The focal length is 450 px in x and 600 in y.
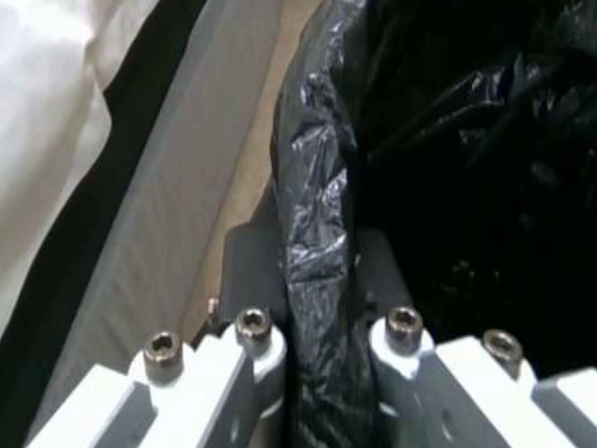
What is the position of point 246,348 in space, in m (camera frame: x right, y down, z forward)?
(-0.011, 0.019, 0.092)

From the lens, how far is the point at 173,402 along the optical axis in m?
0.075

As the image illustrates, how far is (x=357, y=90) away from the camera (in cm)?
12.9

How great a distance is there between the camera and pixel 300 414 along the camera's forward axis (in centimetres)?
9.3

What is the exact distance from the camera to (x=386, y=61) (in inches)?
6.32

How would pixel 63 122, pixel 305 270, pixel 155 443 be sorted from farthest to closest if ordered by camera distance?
pixel 63 122
pixel 305 270
pixel 155 443

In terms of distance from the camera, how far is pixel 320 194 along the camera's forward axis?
10.8 cm

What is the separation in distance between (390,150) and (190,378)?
0.122 meters

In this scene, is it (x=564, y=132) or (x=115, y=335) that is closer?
(x=564, y=132)

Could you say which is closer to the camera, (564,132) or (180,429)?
(180,429)

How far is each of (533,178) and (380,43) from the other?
0.295 feet

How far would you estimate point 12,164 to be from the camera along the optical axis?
275 millimetres

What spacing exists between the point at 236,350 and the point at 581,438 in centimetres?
5.9

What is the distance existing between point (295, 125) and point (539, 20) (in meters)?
0.116

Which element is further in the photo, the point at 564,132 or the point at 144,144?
the point at 144,144

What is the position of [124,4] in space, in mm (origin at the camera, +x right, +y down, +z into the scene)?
(-185, -176, 466)

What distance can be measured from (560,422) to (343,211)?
51 mm

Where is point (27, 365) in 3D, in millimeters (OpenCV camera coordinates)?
(-225, 88, 357)

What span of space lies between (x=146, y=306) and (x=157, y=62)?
245 mm

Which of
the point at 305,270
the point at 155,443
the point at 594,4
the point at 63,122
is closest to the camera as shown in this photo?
the point at 155,443

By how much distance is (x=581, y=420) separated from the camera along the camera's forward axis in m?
0.077

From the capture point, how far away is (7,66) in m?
0.272

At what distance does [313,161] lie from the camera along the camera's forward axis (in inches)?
4.36
